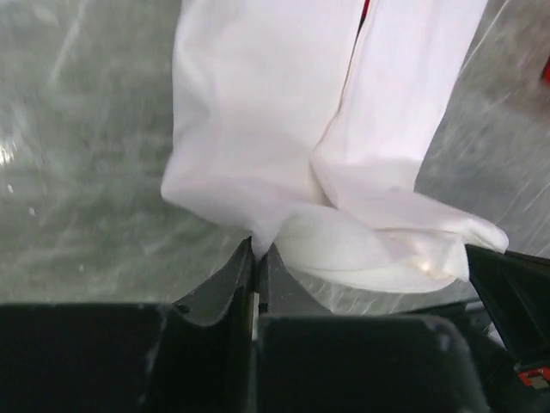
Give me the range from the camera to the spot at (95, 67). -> Around 171 millimeters
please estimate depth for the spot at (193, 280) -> Around 247 millimeters
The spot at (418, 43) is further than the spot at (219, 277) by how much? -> Around 159 millimeters
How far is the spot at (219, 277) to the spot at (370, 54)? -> Around 211 millimeters
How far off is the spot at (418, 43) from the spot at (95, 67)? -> Around 229 millimeters
